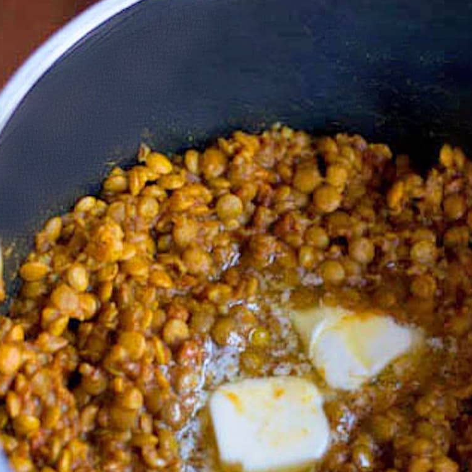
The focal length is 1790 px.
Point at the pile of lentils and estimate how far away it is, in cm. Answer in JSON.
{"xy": [400, 458], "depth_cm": 41.1}
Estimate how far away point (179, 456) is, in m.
0.410
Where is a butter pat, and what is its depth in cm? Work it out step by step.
Pixel: (351, 343)
Opposite edges: (300, 337), (410, 349)
Apparent size = sqrt((410 - 300)^2 + (349 - 337)^2) = 111 px
Actual size ≈ 2.6 cm
Depth = focal length * actual size / apparent size = 1790 * 2.6 / 111 = 41.9 cm
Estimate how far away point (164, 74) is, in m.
0.414
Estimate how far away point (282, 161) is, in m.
0.439
